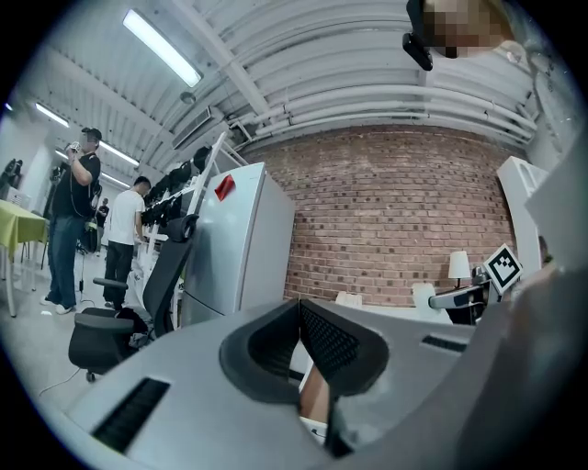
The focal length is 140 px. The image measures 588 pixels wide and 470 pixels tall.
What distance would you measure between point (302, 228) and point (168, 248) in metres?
0.987

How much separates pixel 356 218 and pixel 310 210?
1.318ft

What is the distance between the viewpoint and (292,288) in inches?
42.71

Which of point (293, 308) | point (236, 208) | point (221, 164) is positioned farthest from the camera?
point (221, 164)

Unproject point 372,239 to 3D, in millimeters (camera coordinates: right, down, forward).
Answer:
(565, 46, 957)

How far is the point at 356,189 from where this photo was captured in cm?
109.9

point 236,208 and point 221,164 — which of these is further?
point 221,164

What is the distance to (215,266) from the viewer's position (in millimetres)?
653

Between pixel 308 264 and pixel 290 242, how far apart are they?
24.7 centimetres

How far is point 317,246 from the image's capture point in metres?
1.101

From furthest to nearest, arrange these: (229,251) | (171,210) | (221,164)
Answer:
(221,164) > (171,210) > (229,251)

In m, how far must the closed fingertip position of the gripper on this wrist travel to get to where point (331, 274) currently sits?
0.966

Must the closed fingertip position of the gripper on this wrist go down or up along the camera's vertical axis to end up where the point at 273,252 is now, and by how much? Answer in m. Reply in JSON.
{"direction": "down", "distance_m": 0.075}

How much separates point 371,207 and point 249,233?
3.026ft

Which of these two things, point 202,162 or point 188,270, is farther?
point 202,162

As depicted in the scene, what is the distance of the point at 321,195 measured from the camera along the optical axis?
1207 mm

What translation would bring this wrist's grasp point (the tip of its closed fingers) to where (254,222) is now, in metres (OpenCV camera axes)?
(-0.226, -0.106, 0.580)

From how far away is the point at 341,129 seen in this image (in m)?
1.325

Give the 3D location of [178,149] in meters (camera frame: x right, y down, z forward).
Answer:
(-2.051, -1.463, 1.756)

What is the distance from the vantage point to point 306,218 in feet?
3.943

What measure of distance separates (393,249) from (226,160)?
1.569 meters

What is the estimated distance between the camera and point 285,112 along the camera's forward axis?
117.8cm

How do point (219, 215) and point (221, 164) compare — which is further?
point (221, 164)

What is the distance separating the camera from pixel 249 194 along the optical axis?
2.282 feet

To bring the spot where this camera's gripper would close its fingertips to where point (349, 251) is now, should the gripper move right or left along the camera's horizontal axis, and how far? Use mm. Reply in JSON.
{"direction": "right", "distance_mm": 390}

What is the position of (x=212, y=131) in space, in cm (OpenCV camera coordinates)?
(-114.5, -138.6, 147.1)

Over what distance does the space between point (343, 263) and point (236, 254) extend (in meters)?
0.744
